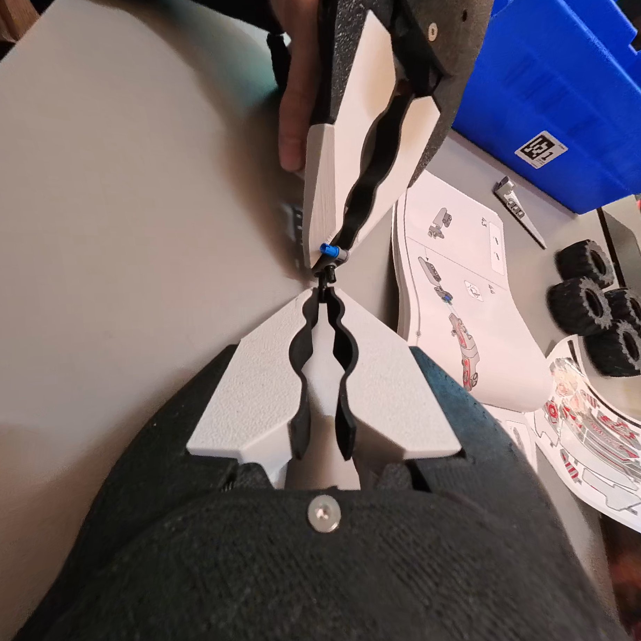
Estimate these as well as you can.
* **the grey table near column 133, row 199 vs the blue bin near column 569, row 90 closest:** the grey table
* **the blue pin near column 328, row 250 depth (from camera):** 14 centimetres
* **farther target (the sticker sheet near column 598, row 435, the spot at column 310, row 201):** the sticker sheet near column 598, row 435
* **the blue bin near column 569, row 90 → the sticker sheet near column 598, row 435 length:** 30 centimetres
